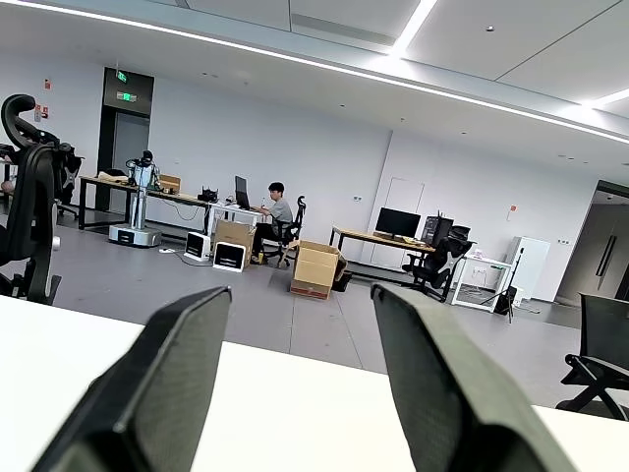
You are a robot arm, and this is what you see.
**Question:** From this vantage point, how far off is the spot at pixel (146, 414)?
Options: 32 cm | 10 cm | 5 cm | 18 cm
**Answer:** 5 cm

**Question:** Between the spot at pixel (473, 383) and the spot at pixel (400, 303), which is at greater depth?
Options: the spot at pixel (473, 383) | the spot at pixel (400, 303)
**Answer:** the spot at pixel (400, 303)

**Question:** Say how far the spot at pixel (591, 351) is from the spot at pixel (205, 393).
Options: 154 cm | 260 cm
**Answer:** 154 cm

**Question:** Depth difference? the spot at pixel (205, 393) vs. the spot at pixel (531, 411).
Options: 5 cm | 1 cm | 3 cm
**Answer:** 3 cm

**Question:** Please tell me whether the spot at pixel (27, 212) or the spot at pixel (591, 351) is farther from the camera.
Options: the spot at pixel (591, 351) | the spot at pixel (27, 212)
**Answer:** the spot at pixel (591, 351)

